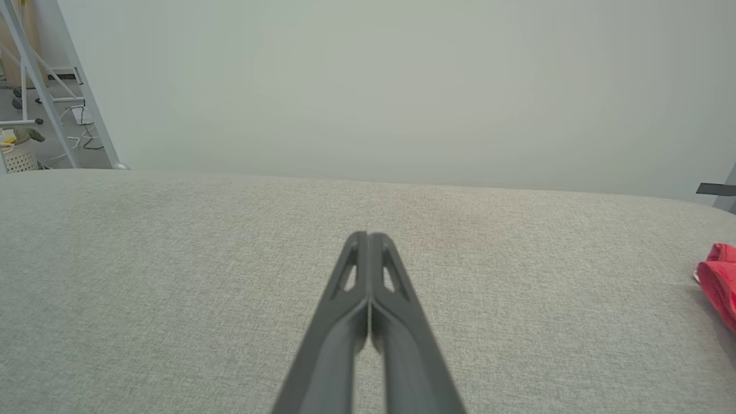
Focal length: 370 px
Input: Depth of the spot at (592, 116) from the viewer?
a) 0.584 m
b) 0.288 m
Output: a) 0.584 m
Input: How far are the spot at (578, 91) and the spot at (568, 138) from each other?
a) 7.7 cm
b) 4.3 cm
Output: a) 7.7 cm
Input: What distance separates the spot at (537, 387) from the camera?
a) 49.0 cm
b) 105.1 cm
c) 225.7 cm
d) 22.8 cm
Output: d) 22.8 cm
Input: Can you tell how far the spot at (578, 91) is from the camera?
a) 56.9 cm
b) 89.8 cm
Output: a) 56.9 cm
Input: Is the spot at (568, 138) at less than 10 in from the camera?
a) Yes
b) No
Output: b) No
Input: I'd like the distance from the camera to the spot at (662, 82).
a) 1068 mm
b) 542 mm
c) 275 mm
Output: b) 542 mm
